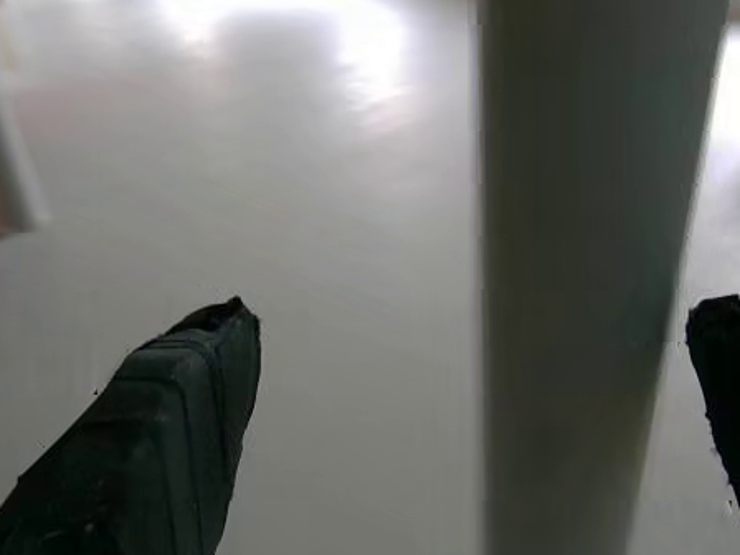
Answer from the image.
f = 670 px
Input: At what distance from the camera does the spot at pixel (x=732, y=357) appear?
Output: About 85 millimeters.
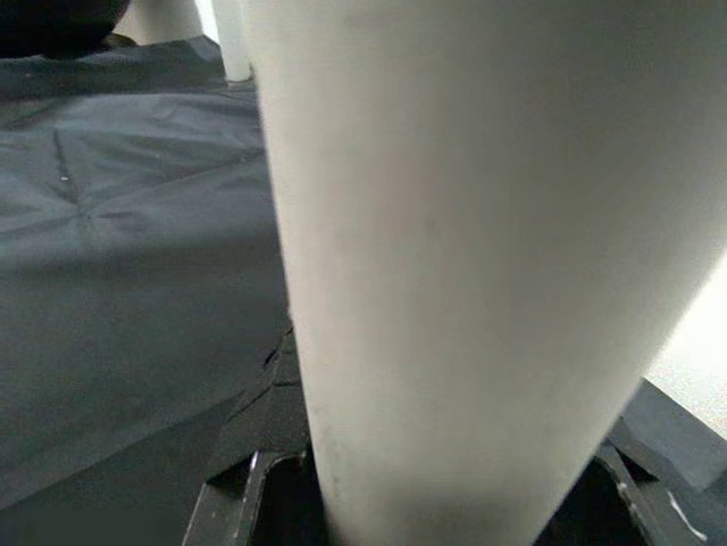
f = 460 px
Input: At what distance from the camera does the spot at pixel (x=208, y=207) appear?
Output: About 255 millimeters.
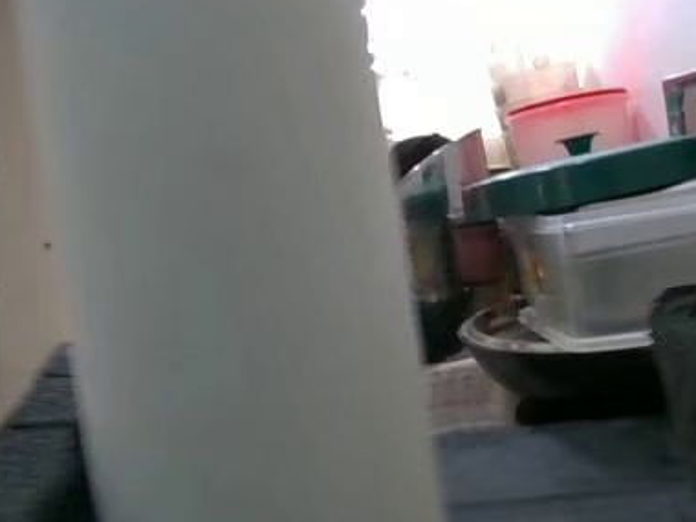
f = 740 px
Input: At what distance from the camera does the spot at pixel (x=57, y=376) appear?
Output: About 74 millimeters.
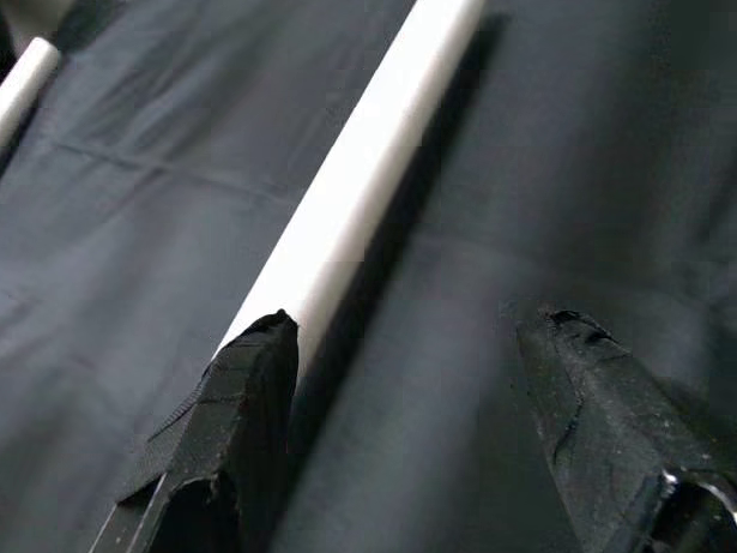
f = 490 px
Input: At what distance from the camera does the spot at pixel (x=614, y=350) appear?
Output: About 75 millimeters.
